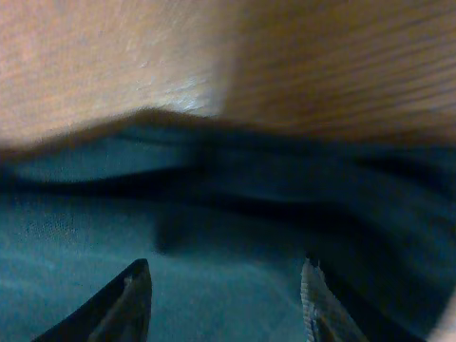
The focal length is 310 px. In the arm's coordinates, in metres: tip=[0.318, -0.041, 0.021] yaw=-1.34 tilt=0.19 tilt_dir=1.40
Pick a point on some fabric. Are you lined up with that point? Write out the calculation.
Fabric: pixel (213, 202)
Where the gripper would land: (238, 229)
Error right in the picture: about -0.011 m
Error up in the picture: about 0.010 m
Picture right, in the arm's axes = (cos(yaw), sin(yaw)) = (cos(-1.34), sin(-1.34)) = (0.229, -0.973)
Picture up, in the arm's axes = (-sin(yaw), cos(yaw)) = (0.973, 0.229)
Move = error right * picture right + error up * picture up = -0.011 * (0.229, -0.973) + 0.010 * (0.973, 0.229) = (0.007, 0.013) m
Goal = tip + move = (0.318, -0.041) + (0.007, 0.013) = (0.325, -0.028) m
Length of the move = sqrt(0.007^2 + 0.013^2) = 0.015 m
Lined up (within 0.02 m)? 0.015 < 0.02, so yes
